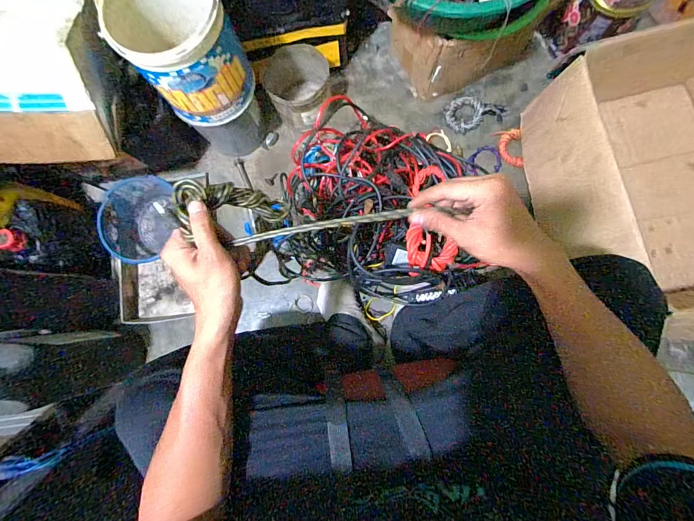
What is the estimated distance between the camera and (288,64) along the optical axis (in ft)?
2.478

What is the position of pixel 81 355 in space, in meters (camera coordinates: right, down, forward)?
(-0.533, 0.190, 0.667)

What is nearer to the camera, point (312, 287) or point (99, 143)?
point (99, 143)

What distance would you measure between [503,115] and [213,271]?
2.689 feet

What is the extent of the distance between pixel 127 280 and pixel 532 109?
99.9 centimetres

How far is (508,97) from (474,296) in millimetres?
559

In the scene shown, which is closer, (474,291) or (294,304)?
(474,291)

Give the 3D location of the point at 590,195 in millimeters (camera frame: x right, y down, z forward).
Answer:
(451, -120, 616)

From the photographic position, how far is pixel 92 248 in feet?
2.478

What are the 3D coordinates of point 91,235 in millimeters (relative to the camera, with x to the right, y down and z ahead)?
(-579, -55, 755)

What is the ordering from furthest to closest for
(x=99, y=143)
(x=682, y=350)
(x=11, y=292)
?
(x=682, y=350) → (x=11, y=292) → (x=99, y=143)

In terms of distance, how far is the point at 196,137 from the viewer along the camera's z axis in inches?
31.86

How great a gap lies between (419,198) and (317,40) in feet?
2.032

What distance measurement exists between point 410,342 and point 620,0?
0.856 m

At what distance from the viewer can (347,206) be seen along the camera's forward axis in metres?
0.644

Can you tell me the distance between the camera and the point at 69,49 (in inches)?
18.57

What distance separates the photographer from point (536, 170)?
70.3cm

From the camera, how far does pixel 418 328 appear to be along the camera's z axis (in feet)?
2.117

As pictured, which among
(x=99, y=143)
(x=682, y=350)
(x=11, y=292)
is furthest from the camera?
(x=682, y=350)

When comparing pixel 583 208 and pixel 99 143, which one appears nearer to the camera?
pixel 99 143

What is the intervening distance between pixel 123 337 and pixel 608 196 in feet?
3.366

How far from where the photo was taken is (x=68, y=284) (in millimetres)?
712

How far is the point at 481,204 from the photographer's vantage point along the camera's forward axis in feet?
1.011
